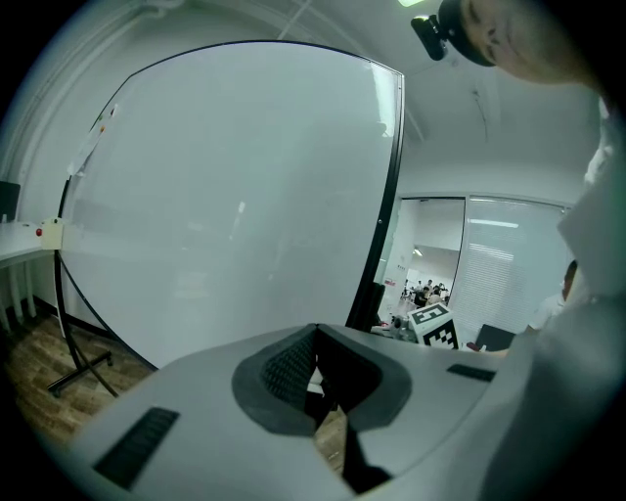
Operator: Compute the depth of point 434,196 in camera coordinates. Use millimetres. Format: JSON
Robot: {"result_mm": 1518}
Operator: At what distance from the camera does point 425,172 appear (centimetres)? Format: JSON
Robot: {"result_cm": 164.2}
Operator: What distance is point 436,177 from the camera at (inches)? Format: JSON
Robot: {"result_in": 59.6}
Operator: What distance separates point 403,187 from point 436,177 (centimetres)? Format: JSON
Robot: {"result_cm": 48.8}
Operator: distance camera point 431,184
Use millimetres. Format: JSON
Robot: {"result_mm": 1559}
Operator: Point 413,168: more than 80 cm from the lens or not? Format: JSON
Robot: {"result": true}
